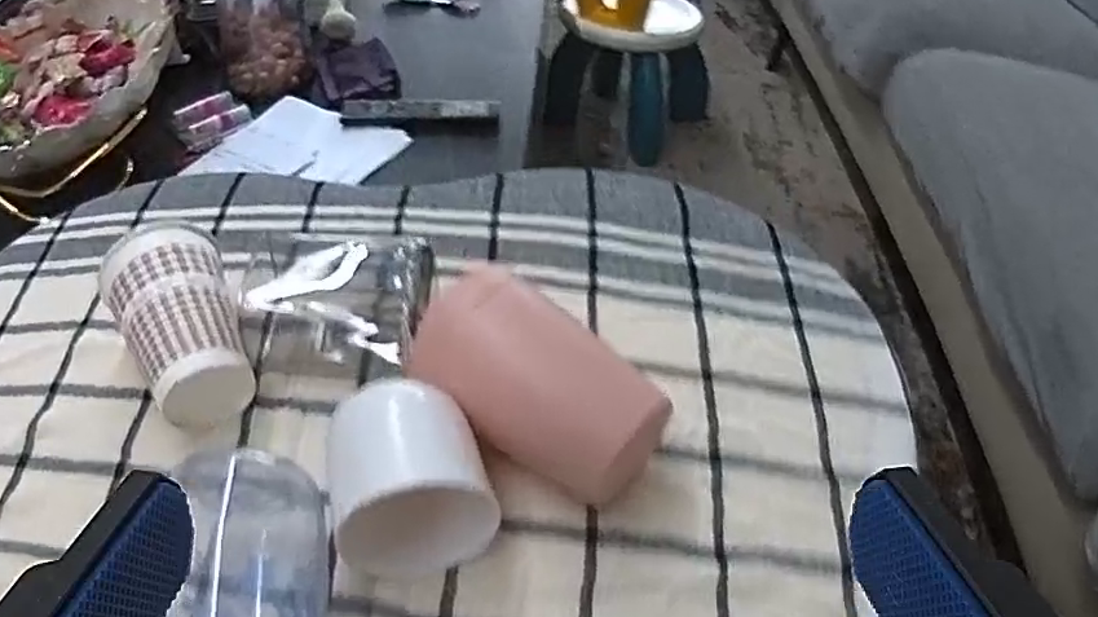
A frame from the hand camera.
the pink cup @ [539, 380] vs the white cup @ [406, 479] farther: pink cup
the white cup @ [406, 479] width across (millimeters): 64
the candy bowl stand @ [42, 83] range from camera (millimeters): 667
farther from viewpoint the yellow-eared stool @ [624, 20] vs the patterned paper cup @ [172, 325]: yellow-eared stool
Euclidean the yellow-eared stool @ [624, 20]–the pink cup @ [539, 380] (millimeters): 1127
